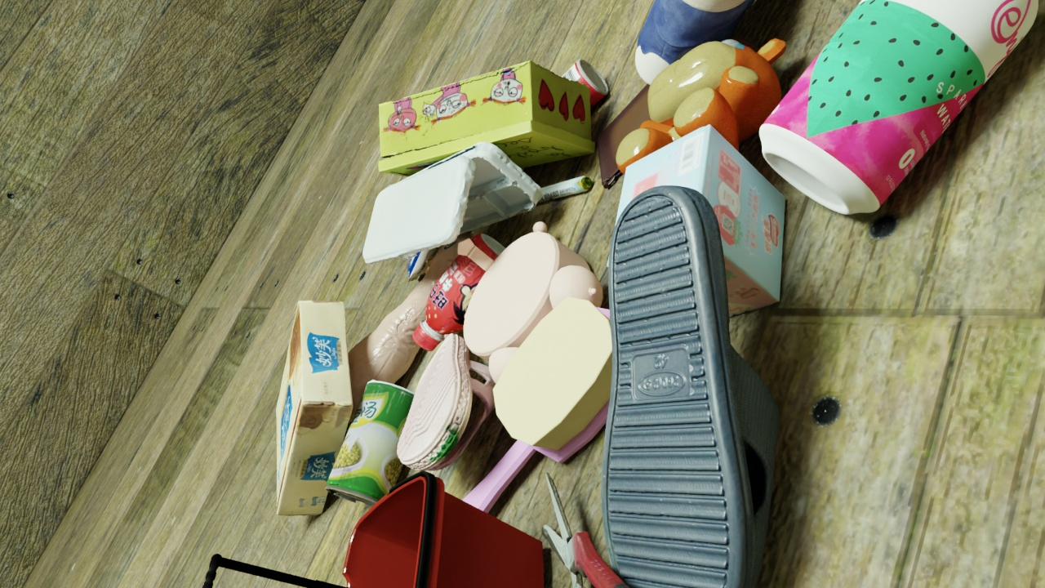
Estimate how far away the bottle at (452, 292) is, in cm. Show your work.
Opposite edges: (485, 234), (424, 350)
Physical size parallel to the image plane ≈ 14.2 cm
Size in pixels = √((485 - 424)² + (350 - 234)²) = 131 px
Focal length ≈ 750 px
Distance from the camera = focal length × physical size / size in pixels = 750 × 14.2 / 131 = 81.3 cm
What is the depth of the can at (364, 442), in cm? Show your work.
Opposite edges: (397, 385), (356, 500)
Physical size parallel to the image plane ≈ 12.7 cm
Size in pixels = √((397 - 356)² + (500 - 385)²) = 122 px
Distance from the camera = focal length × physical size / size in pixels = 750 × 12.7 / 122 = 78.1 cm
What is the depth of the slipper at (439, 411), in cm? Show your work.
Opposite edges: (464, 339), (401, 464)
Physical size parallel to the image plane ≈ 13.0 cm
Size in pixels = √((464 - 401)² + (464 - 339)²) = 140 px
Distance from the camera = focal length × physical size / size in pixels = 750 × 13.0 / 140 = 69.6 cm
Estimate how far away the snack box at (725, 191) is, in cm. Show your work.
Opposite edges: (626, 167), (780, 296)
Physical size parallel to the image plane ≈ 14.1 cm
Size in pixels = √((780 - 626)² + (296 - 167)²) = 201 px
Distance from the camera = focal length × physical size / size in pixels = 750 × 14.1 / 201 = 52.6 cm
